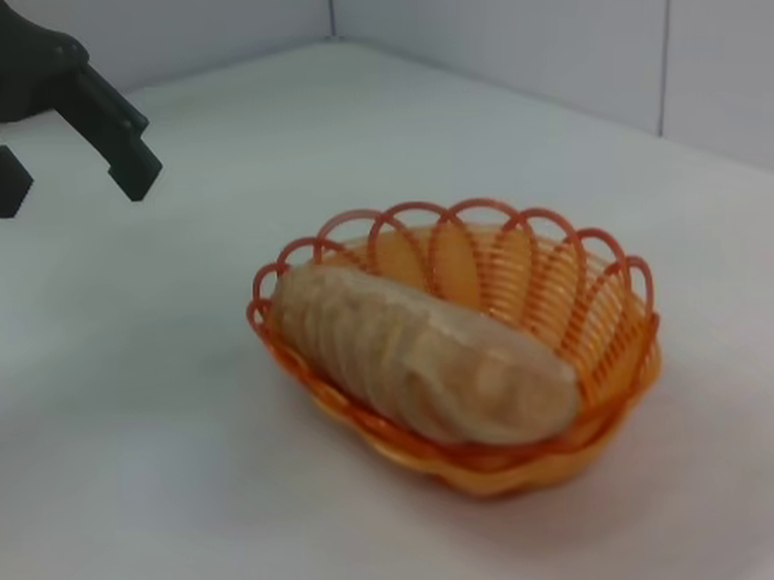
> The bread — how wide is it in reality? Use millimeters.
44
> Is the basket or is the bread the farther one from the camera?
basket
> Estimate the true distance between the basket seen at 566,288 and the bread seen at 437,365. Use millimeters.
123
